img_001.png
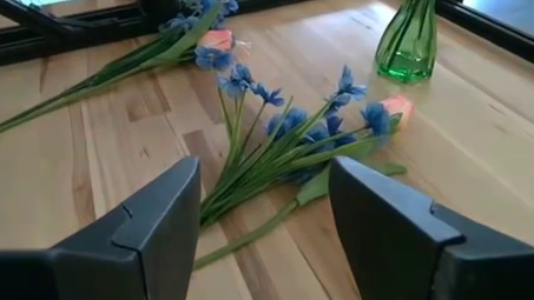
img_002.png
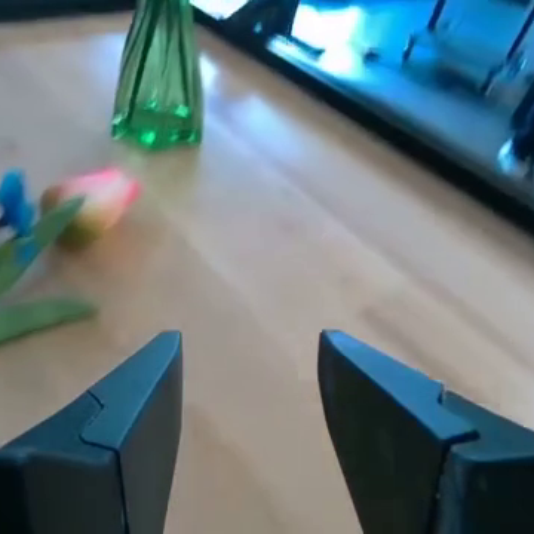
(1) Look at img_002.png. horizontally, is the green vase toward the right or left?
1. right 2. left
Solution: 2
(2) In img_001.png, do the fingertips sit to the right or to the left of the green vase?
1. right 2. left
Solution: 2
